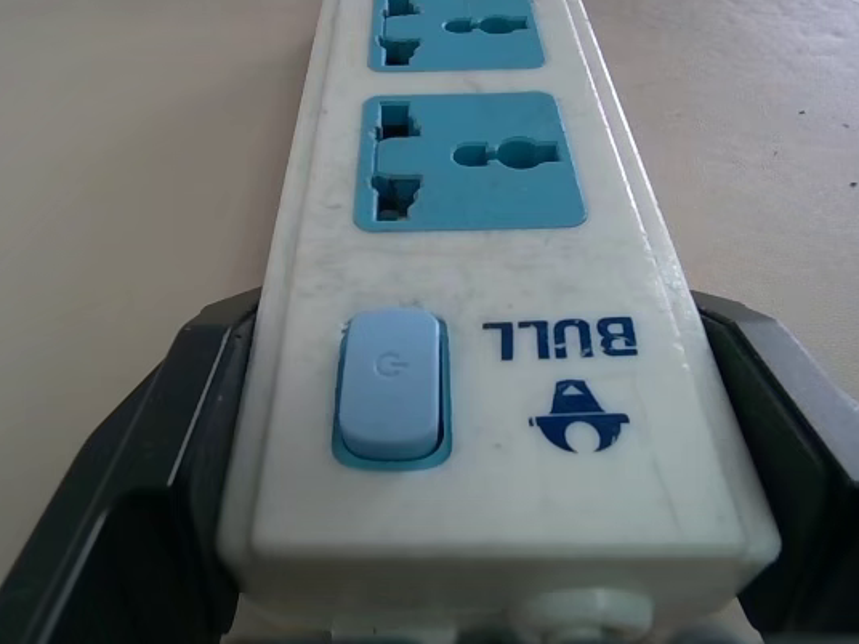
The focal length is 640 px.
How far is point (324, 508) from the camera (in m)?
0.062
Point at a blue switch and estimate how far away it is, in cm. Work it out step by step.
Location: (393, 390)
Endpoints: (391, 306), (391, 468)
Span in pixels = 468 − 306 = 162 px
Real span ≈ 1.8 cm
Depth = focal length × real span / span in pixels = 640 × 1.8 / 162 = 7.1 cm
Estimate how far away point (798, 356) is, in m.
0.070
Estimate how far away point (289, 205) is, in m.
0.094
